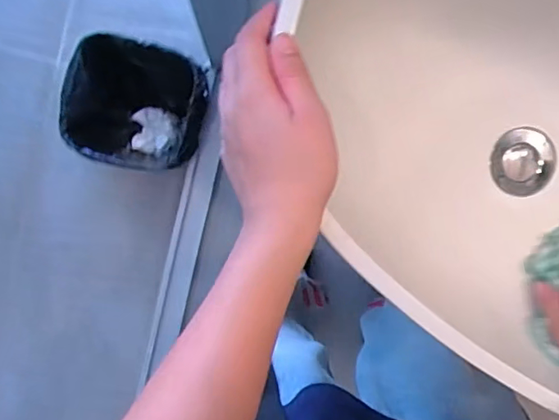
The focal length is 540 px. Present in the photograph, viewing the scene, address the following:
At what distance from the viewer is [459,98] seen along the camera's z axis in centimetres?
48.8

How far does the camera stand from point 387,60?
474 millimetres

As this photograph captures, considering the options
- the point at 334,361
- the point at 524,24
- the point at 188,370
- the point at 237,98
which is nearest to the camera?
the point at 188,370

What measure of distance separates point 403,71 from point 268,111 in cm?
22.6

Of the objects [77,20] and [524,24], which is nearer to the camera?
[524,24]

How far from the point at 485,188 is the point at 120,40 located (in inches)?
27.16

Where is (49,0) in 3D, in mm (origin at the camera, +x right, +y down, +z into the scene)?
(-498, -454, 1174)

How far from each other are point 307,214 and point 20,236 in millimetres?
1155

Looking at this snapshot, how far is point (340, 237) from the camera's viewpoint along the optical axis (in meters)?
0.328

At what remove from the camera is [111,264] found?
1.363m

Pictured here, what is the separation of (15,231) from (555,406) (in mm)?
1198

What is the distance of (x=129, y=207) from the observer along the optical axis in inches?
49.80

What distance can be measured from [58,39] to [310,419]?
3.552 ft

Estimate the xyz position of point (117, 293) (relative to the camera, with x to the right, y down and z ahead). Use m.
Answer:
(-0.429, 0.220, 1.436)

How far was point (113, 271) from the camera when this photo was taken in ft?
4.527

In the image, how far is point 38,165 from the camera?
1.212 meters

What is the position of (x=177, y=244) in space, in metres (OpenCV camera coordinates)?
(-0.205, 0.068, 1.089)

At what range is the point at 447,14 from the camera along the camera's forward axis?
46.4 centimetres

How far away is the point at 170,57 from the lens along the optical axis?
952 millimetres

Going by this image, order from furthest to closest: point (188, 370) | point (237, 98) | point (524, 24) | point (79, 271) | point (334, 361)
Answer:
point (79, 271), point (334, 361), point (524, 24), point (237, 98), point (188, 370)

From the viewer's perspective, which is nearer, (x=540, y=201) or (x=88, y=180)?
(x=540, y=201)

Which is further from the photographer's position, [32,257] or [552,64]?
[32,257]

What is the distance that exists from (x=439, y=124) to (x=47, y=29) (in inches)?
39.55
